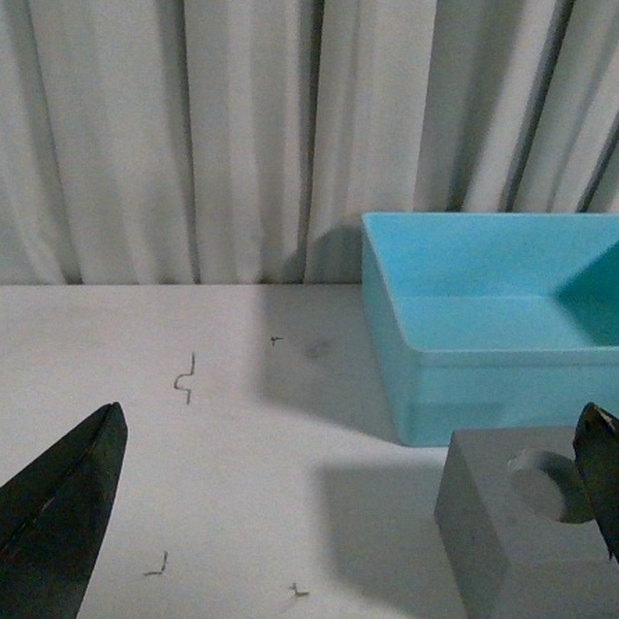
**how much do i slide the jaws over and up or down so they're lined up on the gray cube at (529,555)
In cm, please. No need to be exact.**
11 centimetres to the right and 17 centimetres down

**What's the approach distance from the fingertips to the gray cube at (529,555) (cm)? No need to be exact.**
9 centimetres

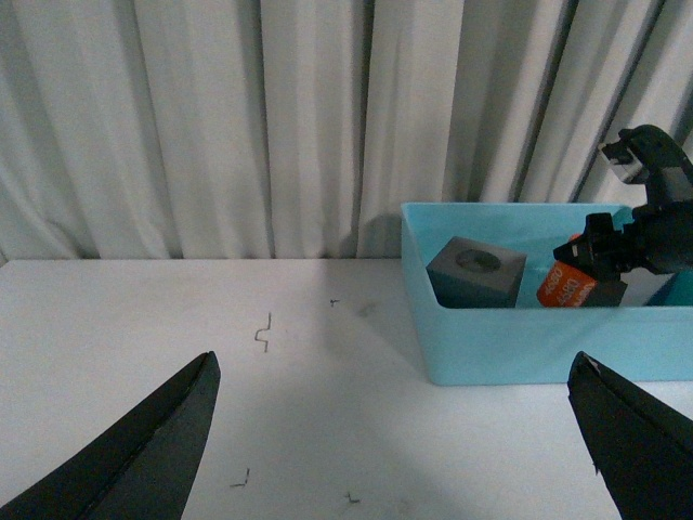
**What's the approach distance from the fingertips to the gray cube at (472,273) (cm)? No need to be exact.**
32 centimetres

